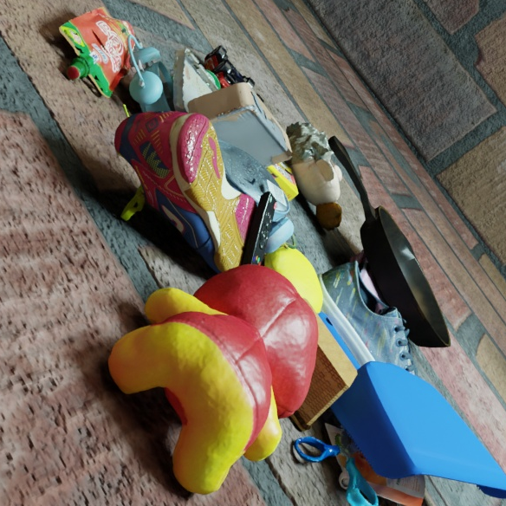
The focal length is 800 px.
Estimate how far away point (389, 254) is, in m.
1.143
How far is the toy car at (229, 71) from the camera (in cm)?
117.0
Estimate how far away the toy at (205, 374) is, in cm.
60.9
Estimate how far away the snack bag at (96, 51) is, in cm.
85.5
